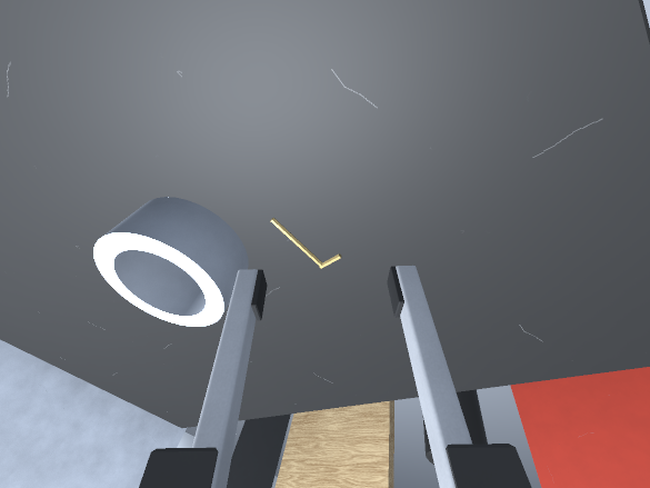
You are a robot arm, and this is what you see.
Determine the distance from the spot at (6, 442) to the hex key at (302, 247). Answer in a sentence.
From the spot at (6, 442) to the hex key at (302, 247) it is 72.6 centimetres.
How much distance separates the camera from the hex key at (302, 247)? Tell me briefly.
The hex key at (302, 247) sits 22.5 centimetres from the camera.
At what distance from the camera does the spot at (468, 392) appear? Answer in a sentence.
From the viewpoint of this photo, the spot at (468, 392) is 45.4 centimetres away.
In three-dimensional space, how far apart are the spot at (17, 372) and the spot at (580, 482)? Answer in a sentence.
A straight line from the spot at (17, 372) to the spot at (580, 482) would be 156.3 centimetres long.
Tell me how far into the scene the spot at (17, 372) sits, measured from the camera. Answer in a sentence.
The z-distance from the camera to the spot at (17, 372) is 54.8 centimetres.
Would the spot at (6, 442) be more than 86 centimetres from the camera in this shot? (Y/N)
N
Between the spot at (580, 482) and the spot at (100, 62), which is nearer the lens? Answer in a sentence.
Of the spot at (100, 62) and the spot at (580, 482), the camera is closer to the spot at (100, 62).
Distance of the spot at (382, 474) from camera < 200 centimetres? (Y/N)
Y
